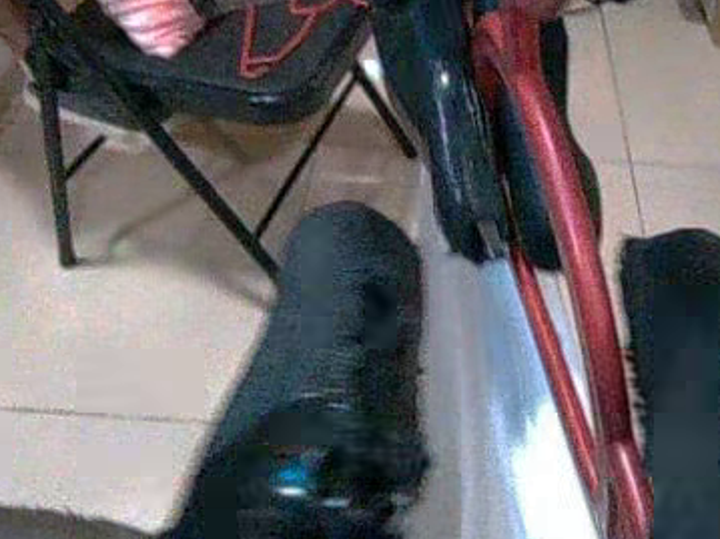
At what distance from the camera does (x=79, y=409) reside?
3.496 feet

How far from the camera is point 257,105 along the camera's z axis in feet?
2.952

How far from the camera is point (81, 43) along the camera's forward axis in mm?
881

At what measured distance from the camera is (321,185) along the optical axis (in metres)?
1.293

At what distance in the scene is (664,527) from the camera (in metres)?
0.071

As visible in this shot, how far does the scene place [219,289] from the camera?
1164mm

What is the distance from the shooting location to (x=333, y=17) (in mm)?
954

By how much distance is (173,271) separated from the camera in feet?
3.912

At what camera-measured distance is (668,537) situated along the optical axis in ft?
0.228
